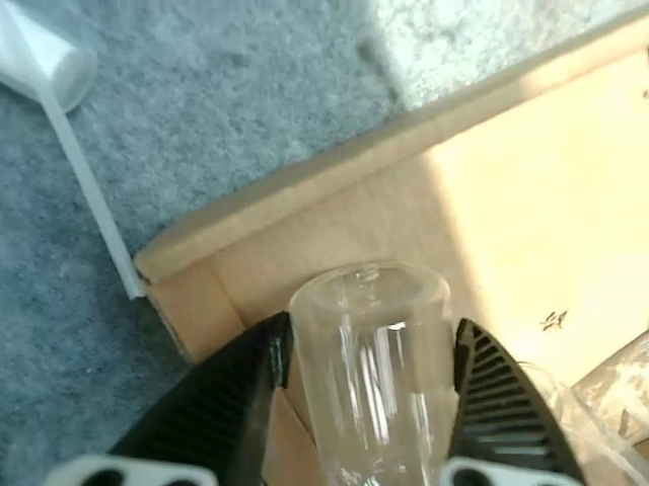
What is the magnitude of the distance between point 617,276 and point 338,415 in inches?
3.92

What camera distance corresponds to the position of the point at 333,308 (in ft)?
0.380

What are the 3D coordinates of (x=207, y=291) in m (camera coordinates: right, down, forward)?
(-0.034, 0.013, 0.121)

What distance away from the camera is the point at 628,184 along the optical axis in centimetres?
13.8

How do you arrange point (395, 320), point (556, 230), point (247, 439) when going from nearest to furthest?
point (247, 439) → point (395, 320) → point (556, 230)

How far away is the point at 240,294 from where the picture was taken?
0.447 ft

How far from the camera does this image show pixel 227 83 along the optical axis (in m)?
0.122

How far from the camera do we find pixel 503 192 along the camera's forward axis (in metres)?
0.136

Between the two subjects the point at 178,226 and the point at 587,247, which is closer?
the point at 178,226

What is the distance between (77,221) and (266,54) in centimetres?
7.0

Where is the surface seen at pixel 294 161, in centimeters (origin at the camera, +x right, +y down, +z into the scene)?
(-1.2, -2.3, 12.9)

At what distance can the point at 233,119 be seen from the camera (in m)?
0.125

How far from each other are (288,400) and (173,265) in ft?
0.232

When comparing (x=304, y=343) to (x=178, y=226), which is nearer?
(x=178, y=226)

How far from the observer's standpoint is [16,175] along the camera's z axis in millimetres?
124

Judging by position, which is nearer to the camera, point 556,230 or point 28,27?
point 28,27

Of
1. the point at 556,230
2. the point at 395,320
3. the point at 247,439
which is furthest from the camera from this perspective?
the point at 556,230

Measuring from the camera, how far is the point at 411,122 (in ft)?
0.341

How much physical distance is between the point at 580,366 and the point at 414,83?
10.9cm

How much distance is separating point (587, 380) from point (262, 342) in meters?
0.115

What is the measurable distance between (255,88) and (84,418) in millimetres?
116

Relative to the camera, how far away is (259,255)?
133 millimetres

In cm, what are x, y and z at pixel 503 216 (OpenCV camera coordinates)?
(5.0, -0.8, 13.8)
